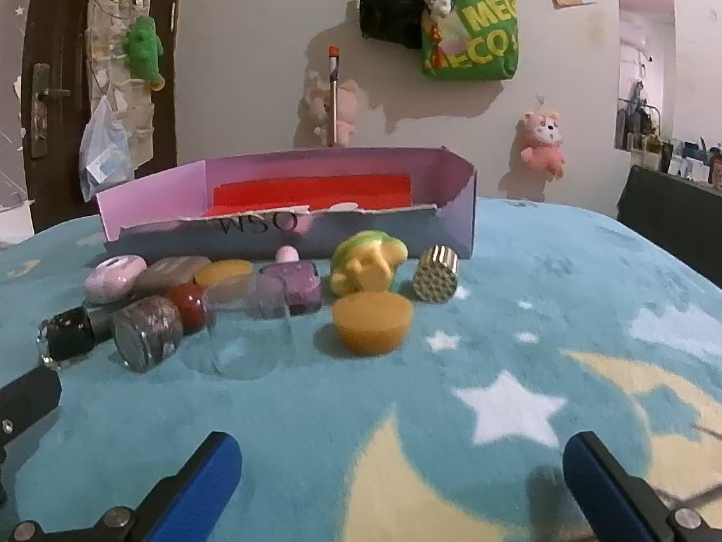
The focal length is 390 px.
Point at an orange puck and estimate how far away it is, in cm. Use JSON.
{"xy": [373, 322], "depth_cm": 16.9}
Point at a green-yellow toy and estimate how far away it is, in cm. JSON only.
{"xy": [368, 262], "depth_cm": 20.6}
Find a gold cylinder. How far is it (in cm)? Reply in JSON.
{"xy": [435, 273], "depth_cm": 21.4}
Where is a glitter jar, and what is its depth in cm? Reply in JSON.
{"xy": [152, 331], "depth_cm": 15.3}
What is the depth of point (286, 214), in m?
0.254
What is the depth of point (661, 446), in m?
0.117
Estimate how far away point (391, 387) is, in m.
0.153
